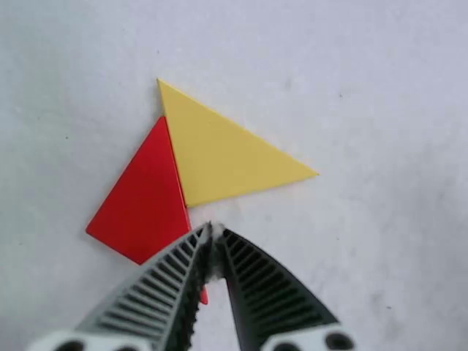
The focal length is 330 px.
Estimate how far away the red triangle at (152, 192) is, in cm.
15.9
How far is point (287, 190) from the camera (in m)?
0.159
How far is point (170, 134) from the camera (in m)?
0.159
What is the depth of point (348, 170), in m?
0.159
